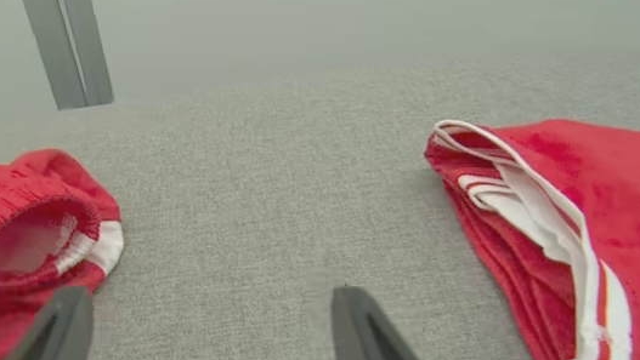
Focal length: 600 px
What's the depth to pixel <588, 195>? 25.9 centimeters
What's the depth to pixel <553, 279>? 23.8 centimeters
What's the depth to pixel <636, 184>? 26.0 centimeters
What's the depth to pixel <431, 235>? 28.3 centimeters
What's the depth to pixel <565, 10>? 78.3 centimeters
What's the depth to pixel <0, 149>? 36.5 centimeters
